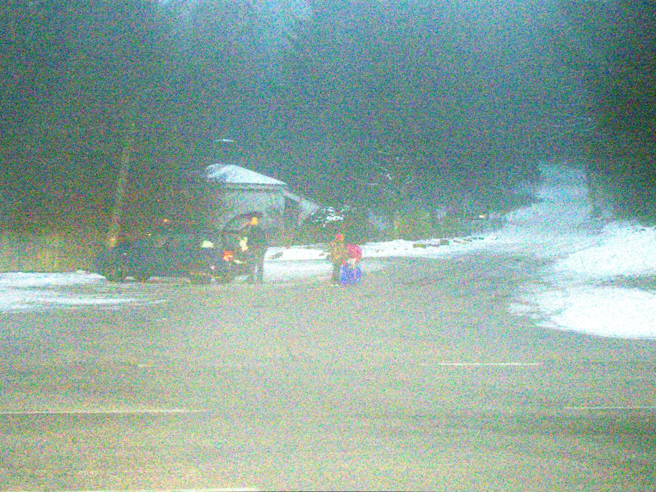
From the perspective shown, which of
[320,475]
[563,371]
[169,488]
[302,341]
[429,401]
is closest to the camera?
[169,488]

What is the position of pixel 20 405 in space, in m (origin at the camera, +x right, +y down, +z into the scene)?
(-2.48, 1.28, 11.33)

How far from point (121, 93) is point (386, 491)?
33827mm

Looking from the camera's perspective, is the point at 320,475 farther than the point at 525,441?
No

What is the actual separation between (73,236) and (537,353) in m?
30.8

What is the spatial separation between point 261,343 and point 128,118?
1907cm

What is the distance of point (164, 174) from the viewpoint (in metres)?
42.5

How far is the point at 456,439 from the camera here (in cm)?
984

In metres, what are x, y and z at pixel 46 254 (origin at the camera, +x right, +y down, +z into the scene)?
(-8.89, 0.28, 44.31)

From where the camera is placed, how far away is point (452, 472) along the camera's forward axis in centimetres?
860

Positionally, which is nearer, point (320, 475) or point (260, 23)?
point (320, 475)

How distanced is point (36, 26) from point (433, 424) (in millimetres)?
27201

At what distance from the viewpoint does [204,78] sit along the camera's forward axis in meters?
45.8

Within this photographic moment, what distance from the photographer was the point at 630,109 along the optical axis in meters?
38.8

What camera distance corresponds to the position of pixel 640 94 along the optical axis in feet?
127

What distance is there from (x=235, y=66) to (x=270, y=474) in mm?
31999

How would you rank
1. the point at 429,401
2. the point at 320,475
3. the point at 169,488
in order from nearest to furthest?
the point at 169,488
the point at 320,475
the point at 429,401

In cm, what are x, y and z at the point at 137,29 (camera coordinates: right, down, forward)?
(-525, -592, 3861)

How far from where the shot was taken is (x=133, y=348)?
16.8 m

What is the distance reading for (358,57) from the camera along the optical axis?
67.1 meters

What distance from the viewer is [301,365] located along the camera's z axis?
15.0 m

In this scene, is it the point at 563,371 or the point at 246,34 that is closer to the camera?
the point at 563,371

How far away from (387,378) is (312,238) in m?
48.2
